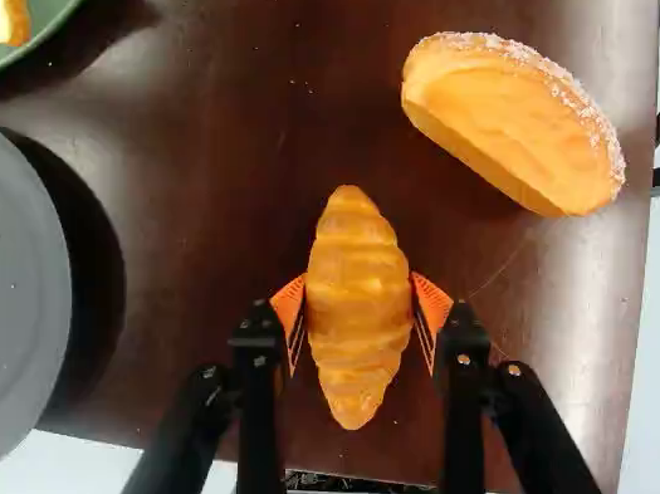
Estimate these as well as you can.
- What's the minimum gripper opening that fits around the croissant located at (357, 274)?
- 56 mm.
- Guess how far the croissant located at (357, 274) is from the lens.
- 158 mm.
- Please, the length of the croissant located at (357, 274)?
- 137 mm.
